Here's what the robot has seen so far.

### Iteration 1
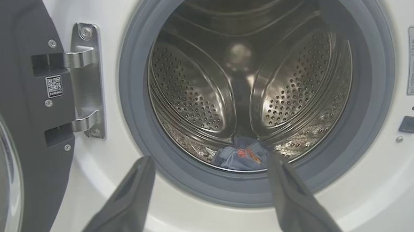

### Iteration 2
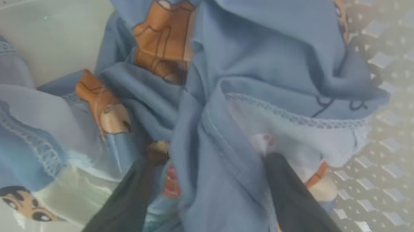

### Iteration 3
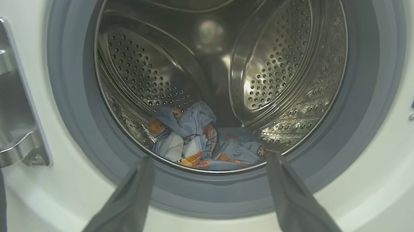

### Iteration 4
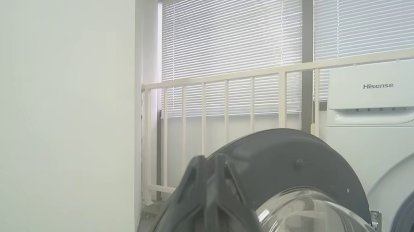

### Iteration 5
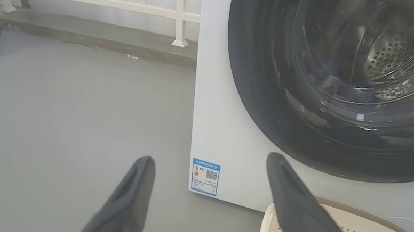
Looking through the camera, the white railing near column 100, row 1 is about 1230 mm away.
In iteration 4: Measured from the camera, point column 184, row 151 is 1638 mm away.
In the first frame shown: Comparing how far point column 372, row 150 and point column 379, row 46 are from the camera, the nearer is point column 379, row 46.
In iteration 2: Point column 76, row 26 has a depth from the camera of 160 mm.
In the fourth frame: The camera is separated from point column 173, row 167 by 1685 mm.
